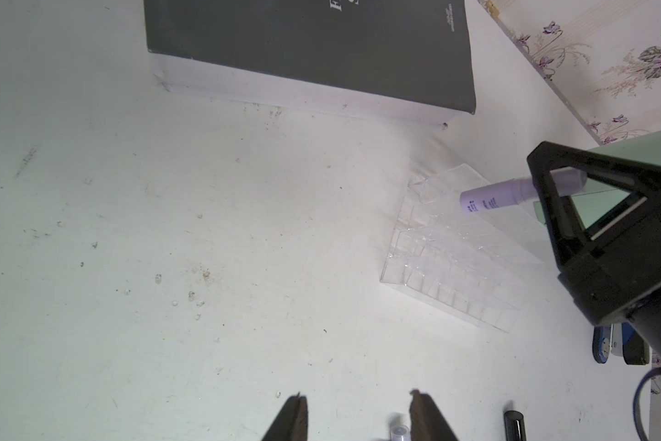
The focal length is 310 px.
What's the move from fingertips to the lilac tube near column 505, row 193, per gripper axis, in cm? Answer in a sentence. In gripper coordinates, the offset from the fingertips to the lilac tube near column 505, row 193 is 10.5cm right, 1.2cm up and 15.0cm forward.
